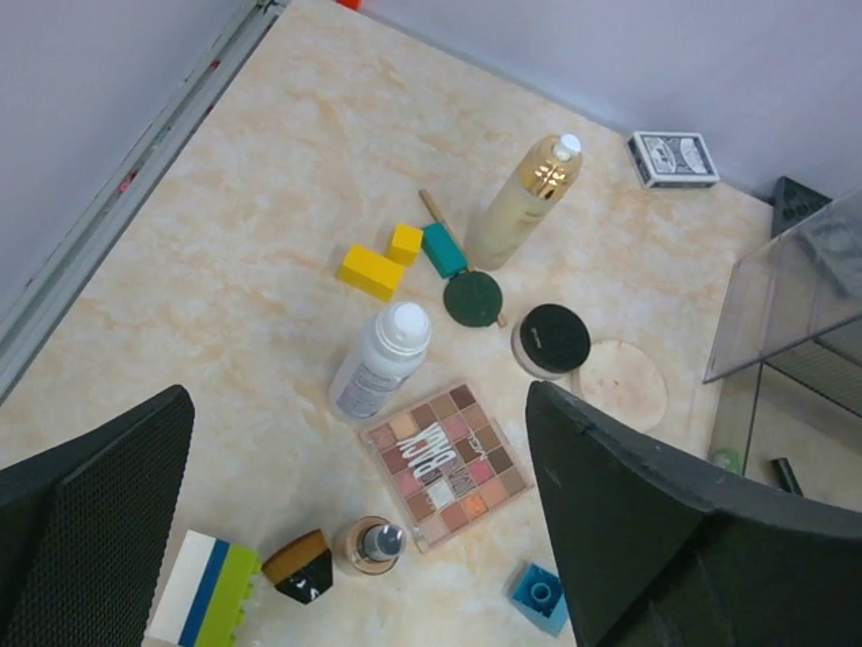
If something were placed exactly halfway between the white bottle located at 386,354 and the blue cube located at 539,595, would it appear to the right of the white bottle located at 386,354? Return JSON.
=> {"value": "yes"}
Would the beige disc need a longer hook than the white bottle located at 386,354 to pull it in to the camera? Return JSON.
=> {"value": "yes"}
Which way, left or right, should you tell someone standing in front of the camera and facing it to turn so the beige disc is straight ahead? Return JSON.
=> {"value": "left"}
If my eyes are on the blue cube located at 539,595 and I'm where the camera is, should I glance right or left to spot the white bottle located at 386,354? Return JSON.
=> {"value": "left"}
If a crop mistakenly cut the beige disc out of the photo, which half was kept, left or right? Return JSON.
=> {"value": "left"}
